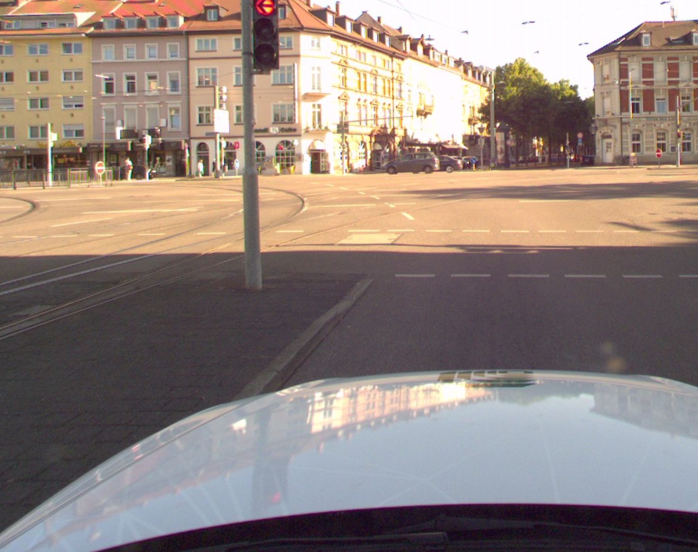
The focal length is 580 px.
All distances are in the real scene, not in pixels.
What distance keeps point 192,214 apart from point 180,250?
6294mm

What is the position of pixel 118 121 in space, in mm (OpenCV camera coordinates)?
(-22255, -15483, 62841)

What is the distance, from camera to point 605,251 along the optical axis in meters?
8.06

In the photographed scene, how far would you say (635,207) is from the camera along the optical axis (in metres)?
13.3

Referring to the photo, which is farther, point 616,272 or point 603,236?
point 603,236

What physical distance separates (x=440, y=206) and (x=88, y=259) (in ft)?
27.1

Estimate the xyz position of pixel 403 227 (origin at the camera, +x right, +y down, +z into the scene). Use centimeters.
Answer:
(111, -91, 1145)

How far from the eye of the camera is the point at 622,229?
10086 millimetres

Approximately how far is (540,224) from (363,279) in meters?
5.64

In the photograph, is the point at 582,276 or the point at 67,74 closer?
the point at 582,276

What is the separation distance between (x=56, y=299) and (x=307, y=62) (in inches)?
2157

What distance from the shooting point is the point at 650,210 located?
12978 mm

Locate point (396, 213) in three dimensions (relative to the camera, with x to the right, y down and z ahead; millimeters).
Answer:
(1191, -1456, 14080)

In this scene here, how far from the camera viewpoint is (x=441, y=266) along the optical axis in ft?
24.8

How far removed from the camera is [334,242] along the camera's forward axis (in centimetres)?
972

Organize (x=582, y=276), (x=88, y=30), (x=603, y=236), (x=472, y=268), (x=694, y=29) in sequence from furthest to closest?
(x=88, y=30), (x=694, y=29), (x=603, y=236), (x=472, y=268), (x=582, y=276)

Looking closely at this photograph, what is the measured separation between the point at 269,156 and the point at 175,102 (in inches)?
431

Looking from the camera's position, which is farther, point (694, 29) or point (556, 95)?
point (556, 95)

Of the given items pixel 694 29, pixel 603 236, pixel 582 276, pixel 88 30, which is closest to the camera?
pixel 582 276

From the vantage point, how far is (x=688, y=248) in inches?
319

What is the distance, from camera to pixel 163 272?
8054 millimetres

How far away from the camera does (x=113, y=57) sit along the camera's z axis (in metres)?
61.8

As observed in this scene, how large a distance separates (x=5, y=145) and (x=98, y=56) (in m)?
12.7
